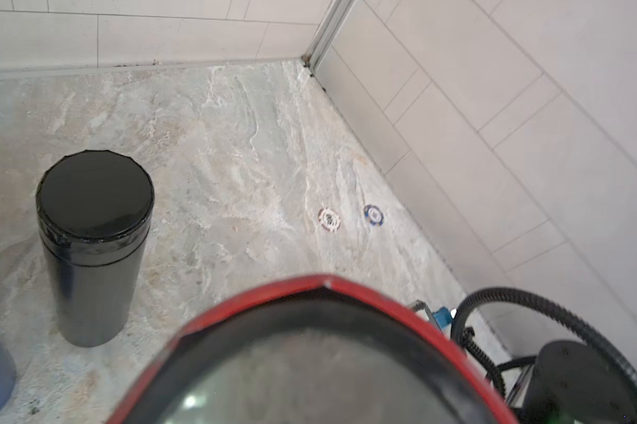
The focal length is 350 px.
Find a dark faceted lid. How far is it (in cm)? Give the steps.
Pixel: (97, 192)
Opposite edges: (94, 151), (94, 240)
Span in the image = 240 - 151 = 89 px
Physical span ~ 5.4 cm
Depth = focal length * physical span / span in the image = 350 * 5.4 / 89 = 21.2 cm
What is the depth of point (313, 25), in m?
0.770
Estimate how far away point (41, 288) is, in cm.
35.7
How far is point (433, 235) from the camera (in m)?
0.691
